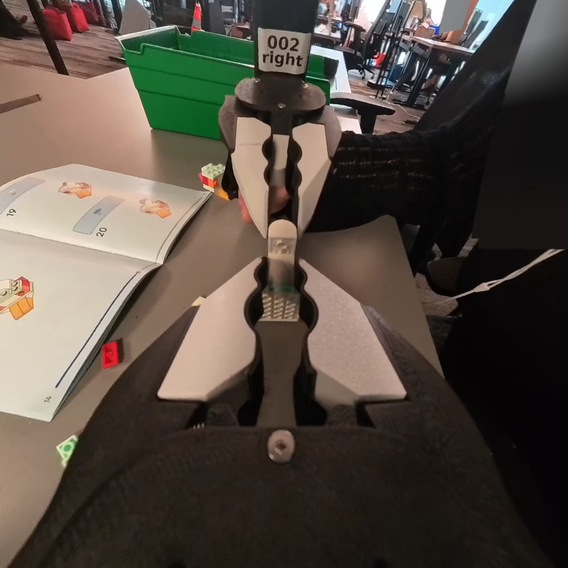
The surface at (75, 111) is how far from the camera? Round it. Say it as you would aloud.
Thirty-nine centimetres.

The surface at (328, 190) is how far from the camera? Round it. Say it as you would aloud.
Twenty-eight centimetres.

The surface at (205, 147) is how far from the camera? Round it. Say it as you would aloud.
Thirty-seven centimetres.

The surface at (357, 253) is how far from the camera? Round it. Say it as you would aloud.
Twenty-six centimetres.

